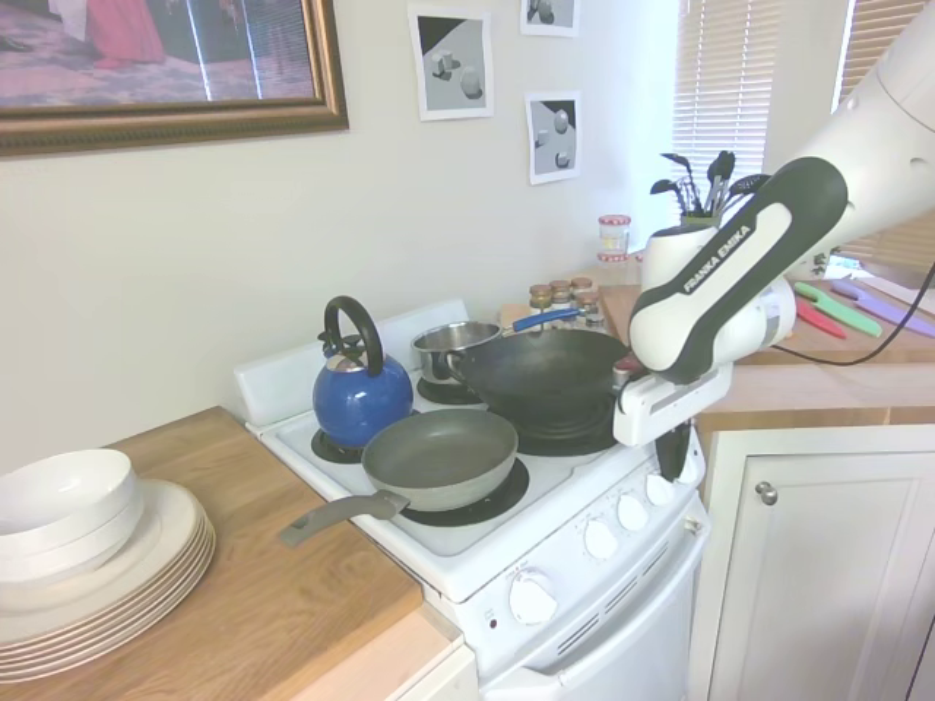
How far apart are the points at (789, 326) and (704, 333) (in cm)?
13.1
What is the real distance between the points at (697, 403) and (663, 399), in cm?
7.1
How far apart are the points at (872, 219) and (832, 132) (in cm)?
7.1
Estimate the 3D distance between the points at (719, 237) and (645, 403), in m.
0.25
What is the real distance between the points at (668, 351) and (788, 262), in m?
0.13
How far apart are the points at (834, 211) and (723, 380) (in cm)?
38.8
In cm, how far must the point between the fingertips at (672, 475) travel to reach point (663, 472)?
1.3
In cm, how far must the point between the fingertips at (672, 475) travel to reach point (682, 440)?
6.1
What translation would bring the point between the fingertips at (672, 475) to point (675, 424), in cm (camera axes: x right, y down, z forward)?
-1.8, -7.9, -6.2
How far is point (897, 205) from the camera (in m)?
0.41
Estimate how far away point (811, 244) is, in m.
0.44
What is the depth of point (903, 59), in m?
0.38
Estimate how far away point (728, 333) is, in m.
0.55
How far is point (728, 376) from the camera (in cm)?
76.9
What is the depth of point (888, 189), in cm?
40.2
